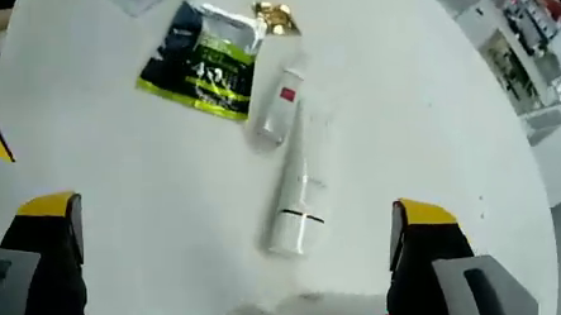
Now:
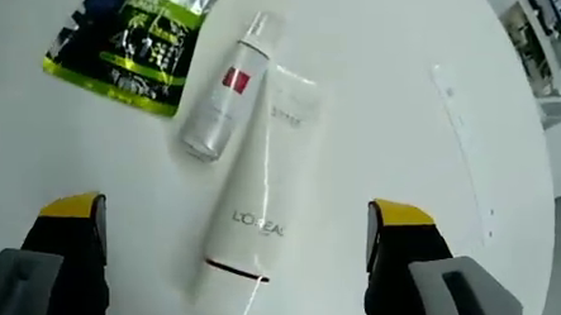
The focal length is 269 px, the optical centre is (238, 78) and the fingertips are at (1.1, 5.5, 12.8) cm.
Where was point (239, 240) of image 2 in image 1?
[304, 192]
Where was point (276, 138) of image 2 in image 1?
[314, 134]
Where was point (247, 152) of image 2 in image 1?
[296, 142]
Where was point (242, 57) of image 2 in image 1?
[289, 81]
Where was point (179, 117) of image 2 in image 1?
[250, 120]
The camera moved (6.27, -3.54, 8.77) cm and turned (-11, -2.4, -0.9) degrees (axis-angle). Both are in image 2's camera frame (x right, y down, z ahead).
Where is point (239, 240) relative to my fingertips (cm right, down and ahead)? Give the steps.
Match in image 1: (304, 192)
Lens distortion: too large to triangulate
Depth by eye ≈ 13.3 cm
Right of the camera ≈ 0.1 cm
Down from the camera ≈ 9.3 cm
From the fingertips = (right, down, depth) − fingertips = (0.1, 9.3, 13.3) − (1.1, 5.5, 12.8) = (-1.0, 3.8, 0.5) cm
Between the fingers? no
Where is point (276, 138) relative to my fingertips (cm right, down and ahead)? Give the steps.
Match in image 1: (314, 134)
Lens distortion: small
Corrected for the turn = (314, 134) rotated by (11, 2.4, 0.9) degrees = (324, 83)
Disparity in y = 83 − 138 = -55 px
Pixels from centre = 83 − 78 = 5 px
Depth = (focal length × move down − pixels from centre × move ahead) ÷ disparity = (269 × (-3.54) − 5 × 8.77) ÷ (-55) = (-952.26 − 43.85) ÷ (-55) = -996.11 ÷ (-55) = 18.1 cm
Right of the camera ≈ 2.6 cm
Down from the camera ≈ 4.2 cm
From the fingertips = (right, down, depth) − fingertips = (2.6, 4.2, 18.1) − (1.1, 5.5, 12.8) = (1.5, -1.3, 5.3) cm
Between the fingers? no
